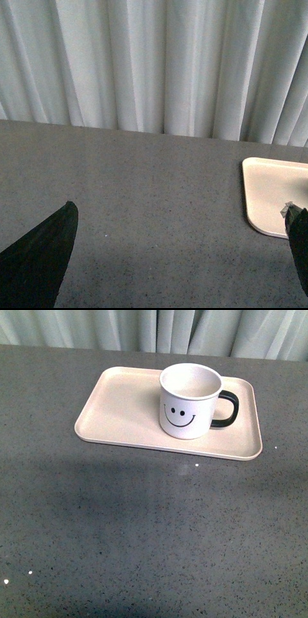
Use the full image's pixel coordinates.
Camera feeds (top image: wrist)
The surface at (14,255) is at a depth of 7.0 centimetres.
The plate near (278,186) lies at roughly 51.1 centimetres from the camera.
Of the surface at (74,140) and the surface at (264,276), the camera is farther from the surface at (74,140).
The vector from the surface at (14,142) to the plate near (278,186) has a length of 64.1 centimetres.
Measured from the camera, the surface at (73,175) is 53.4 centimetres away.
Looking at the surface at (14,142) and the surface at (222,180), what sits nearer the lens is the surface at (222,180).
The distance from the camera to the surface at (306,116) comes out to 61.6 centimetres.
